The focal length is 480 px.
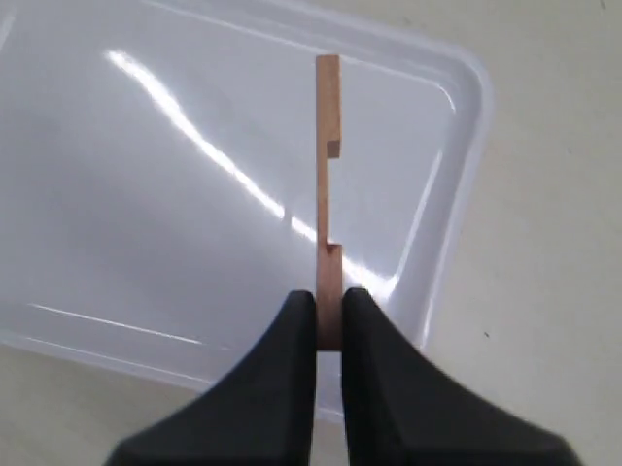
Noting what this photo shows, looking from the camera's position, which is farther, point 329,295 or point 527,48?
point 527,48

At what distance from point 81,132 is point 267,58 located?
0.098 metres

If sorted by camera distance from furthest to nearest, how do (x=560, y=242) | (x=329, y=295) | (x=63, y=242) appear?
(x=560, y=242) > (x=63, y=242) > (x=329, y=295)

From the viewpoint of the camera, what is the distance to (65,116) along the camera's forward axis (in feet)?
0.763

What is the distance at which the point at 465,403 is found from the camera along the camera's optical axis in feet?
0.218

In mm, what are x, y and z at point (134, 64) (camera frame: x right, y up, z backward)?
(-86, 73, -238)

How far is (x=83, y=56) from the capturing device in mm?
236

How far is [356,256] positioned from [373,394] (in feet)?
0.568

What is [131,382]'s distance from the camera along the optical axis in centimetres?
22.7

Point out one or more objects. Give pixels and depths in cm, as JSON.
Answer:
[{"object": "white tray", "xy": [147, 194], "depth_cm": 23.3}]

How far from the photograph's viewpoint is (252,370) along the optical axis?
0.259 feet

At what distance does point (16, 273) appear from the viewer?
225 mm

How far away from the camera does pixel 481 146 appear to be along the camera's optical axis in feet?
0.817

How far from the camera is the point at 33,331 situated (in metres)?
0.224

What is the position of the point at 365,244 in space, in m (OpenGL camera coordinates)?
(0.029, -0.016, -0.244)

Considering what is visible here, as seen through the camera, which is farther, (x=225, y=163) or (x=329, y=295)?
(x=225, y=163)

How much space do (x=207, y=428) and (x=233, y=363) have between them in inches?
7.20

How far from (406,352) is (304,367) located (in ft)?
0.060
